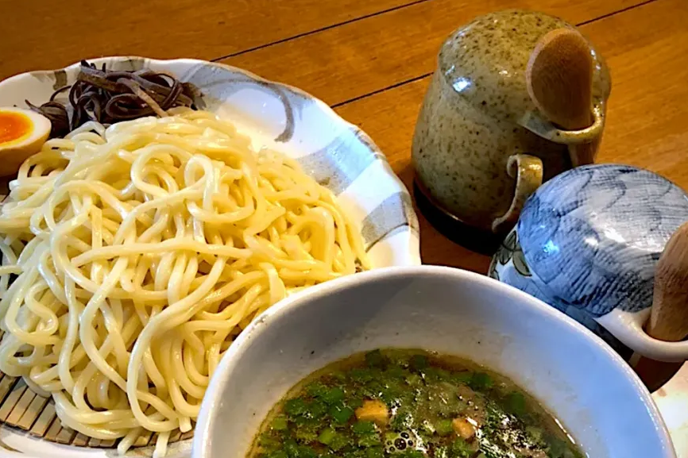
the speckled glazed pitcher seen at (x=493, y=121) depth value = 439 mm
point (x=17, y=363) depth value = 432 mm
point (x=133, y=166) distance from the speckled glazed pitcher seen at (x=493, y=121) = 156 mm
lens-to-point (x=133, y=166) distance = 468 mm
